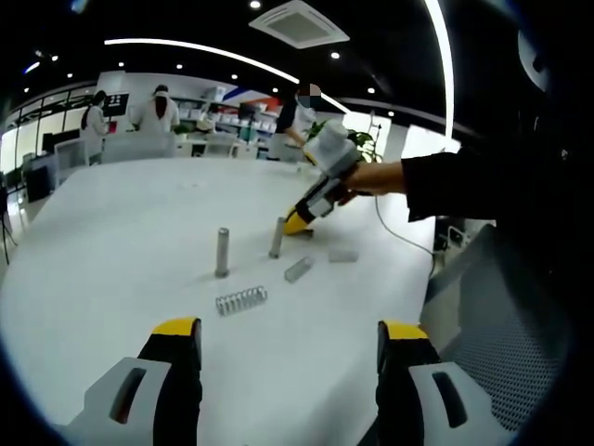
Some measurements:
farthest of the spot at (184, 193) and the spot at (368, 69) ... The spot at (368, 69).
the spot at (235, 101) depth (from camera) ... 391.0 cm.
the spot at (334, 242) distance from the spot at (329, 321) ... 20.1 cm.
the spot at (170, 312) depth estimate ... 14.6 cm.
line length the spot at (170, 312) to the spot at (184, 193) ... 36.5 cm.
